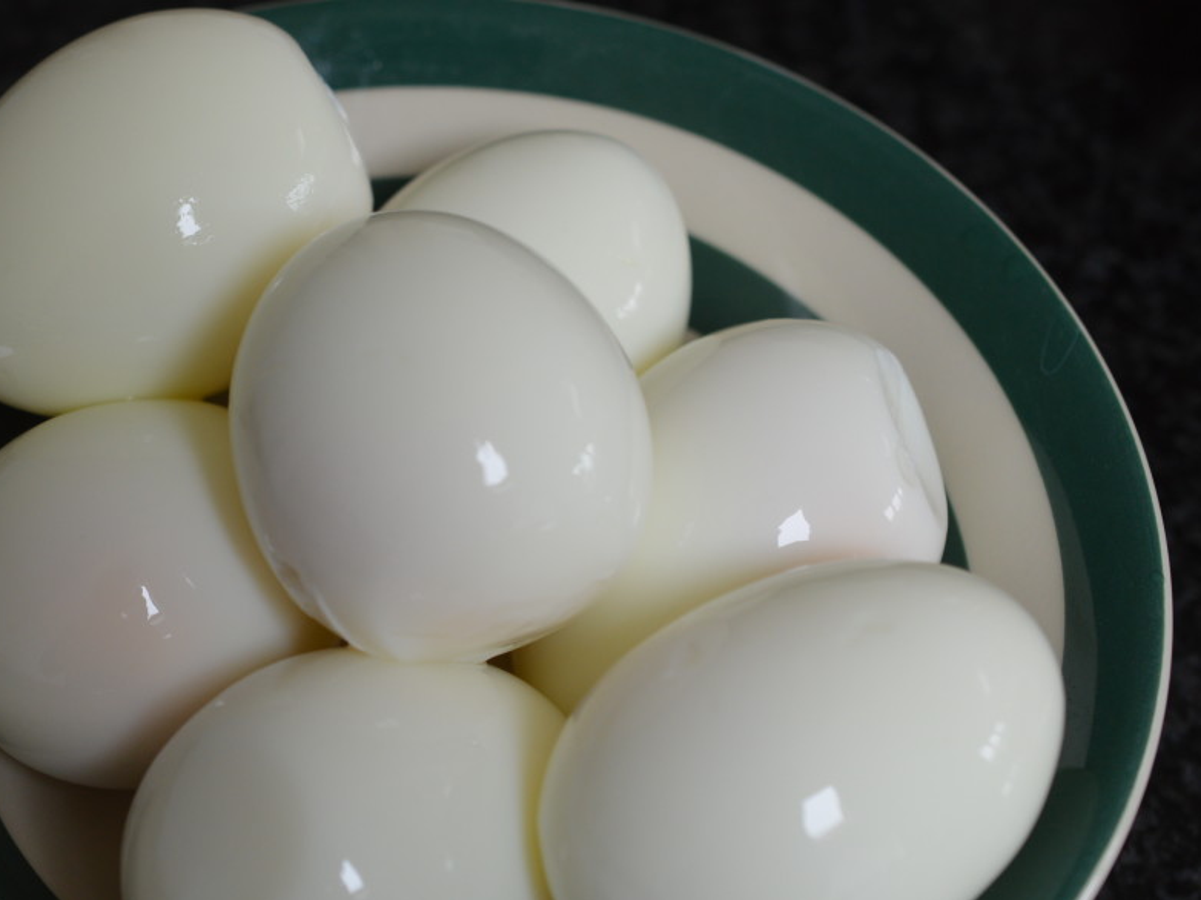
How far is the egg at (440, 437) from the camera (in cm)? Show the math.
Opposite edges: (424, 211), (424, 663)
Actual size ~ 4.7 cm
Size in pixels = 663 - 211 = 452 px
Focal length ~ 2610 px
Distance = focal length * actual size / size in pixels = 2610 * 4.7 / 452 = 27.1 cm
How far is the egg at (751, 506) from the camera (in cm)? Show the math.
Opposite edges: (512, 658), (944, 479)
Actual size ~ 5.4 cm
Size in pixels = sqrt((944 - 512)**2 + (658 - 479)**2) = 468 px
Distance = focal length * actual size / size in pixels = 2610 * 5.4 / 468 = 30.1 cm
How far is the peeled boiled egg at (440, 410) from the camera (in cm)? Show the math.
Opposite edges: (420, 211), (420, 664)
Actual size ~ 4.7 cm
Size in pixels = 664 - 211 = 453 px
Distance = focal length * actual size / size in pixels = 2610 * 4.7 / 453 = 27.1 cm
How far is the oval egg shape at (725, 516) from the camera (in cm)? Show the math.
Opposite edges: (513, 655), (943, 478)
Actual size ~ 5.4 cm
Size in pixels = sqrt((943 - 513)**2 + (655 - 478)**2) = 465 px
Distance = focal length * actual size / size in pixels = 2610 * 5.4 / 465 = 30.3 cm
